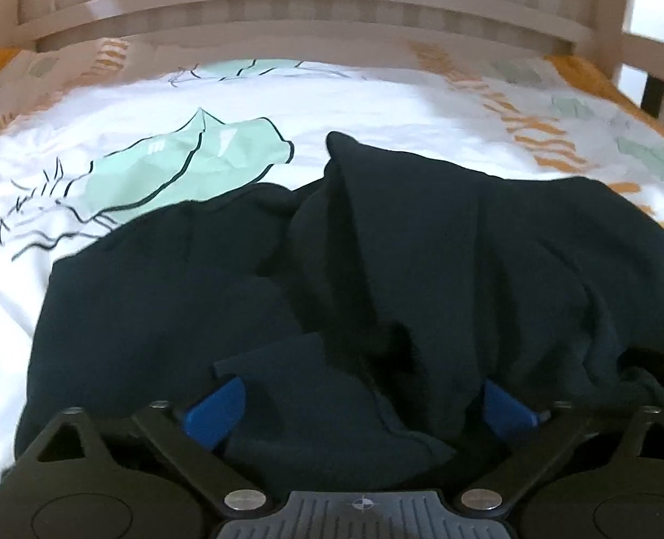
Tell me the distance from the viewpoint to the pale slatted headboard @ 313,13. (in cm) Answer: 92 cm
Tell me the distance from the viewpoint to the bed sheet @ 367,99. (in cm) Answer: 49 cm
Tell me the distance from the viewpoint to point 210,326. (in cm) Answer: 16 cm
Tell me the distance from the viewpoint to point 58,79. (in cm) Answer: 70 cm
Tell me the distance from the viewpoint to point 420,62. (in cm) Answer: 78 cm
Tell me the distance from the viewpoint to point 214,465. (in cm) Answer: 7 cm
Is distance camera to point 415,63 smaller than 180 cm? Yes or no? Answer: Yes
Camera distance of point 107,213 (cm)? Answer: 25 cm
